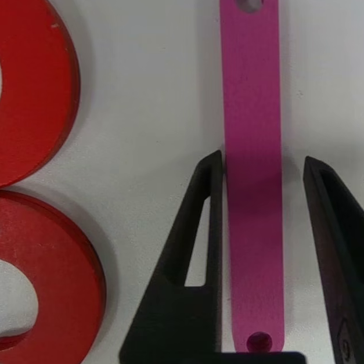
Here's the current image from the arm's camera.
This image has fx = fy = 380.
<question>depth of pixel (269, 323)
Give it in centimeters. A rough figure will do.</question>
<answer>I'd say 13 cm.</answer>
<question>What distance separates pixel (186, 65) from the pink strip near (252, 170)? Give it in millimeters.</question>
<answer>About 40 mm apart.</answer>
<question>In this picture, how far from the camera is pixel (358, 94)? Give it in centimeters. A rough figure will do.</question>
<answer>12 cm from the camera.</answer>
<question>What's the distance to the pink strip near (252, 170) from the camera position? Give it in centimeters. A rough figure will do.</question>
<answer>Around 12 cm.</answer>
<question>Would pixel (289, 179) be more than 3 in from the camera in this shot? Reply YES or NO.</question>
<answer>YES</answer>
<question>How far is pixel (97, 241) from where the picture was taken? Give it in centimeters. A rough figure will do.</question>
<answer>I'd say 13 cm.</answer>
